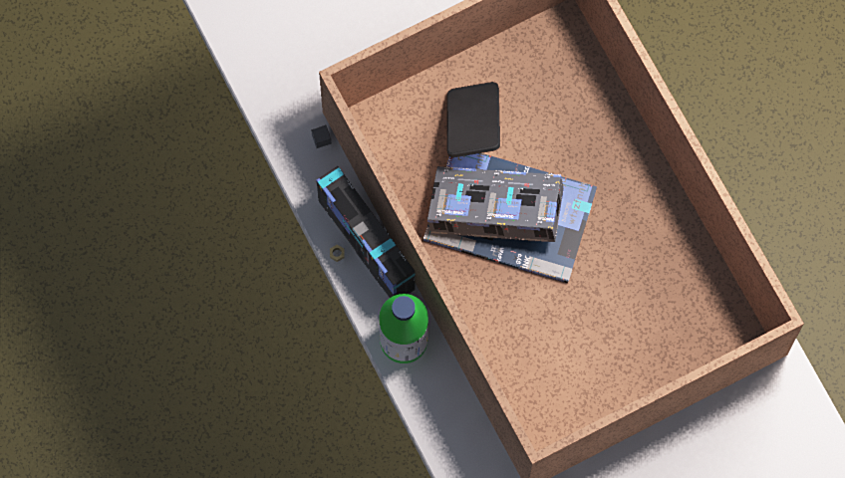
Depth reading at the surface at (602, 277) in m? No need to be exact. Reply in plain English. Answer: 4.0 m, roughly.
I need the actual distance from the cube at (321, 136) to the phone at (473, 119), not the on-screen one. In m, please. No need to be exact. Reply in plain English. Answer: Close to 0.2 m.
how far the box at (495, 204) from the surface at (602, 277)
In m, please. No need to be exact. Reply in plain English. Answer: My estimate is 0.2 m.
Work out how far the bottle at (404, 329) is from the camera's viewpoint. In m, please. No need to be exact. Reply in plain English. Answer: Estimated at 3.9 m.
